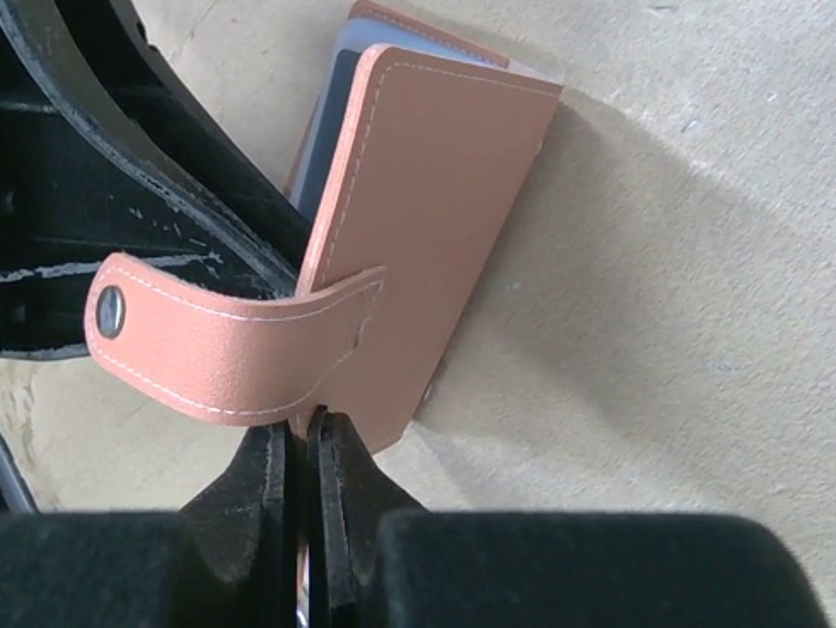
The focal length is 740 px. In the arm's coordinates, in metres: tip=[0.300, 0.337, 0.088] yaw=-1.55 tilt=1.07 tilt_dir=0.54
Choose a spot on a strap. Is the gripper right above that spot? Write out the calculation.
Strap: pixel (238, 352)
Spot straight below the gripper: (488, 415)
Error right in the picture ≈ 0.016 m (measured in the arm's xy plane; from this camera angle, the point appears left of the landing spot)
Error up in the picture ≈ 0.017 m
Picture right, in the arm's axes = (cos(yaw), sin(yaw)) = (cos(-1.55), sin(-1.55)) = (0.021, -1.000)
Picture up, in the arm's axes = (-sin(yaw), cos(yaw)) = (1.000, 0.021)
Move = error right × picture right + error up × picture up = 0.016 × (0.021, -1.000) + 0.017 × (1.000, 0.021) = (0.017, -0.016) m
Goal = tip + move = (0.300, 0.337) + (0.017, -0.016) = (0.317, 0.321) m
Distance to move = √(0.017² + (-0.016)²) = 0.023 m
Lined up (within 0.02 m)? 0.023 ≥ 0.02, so no
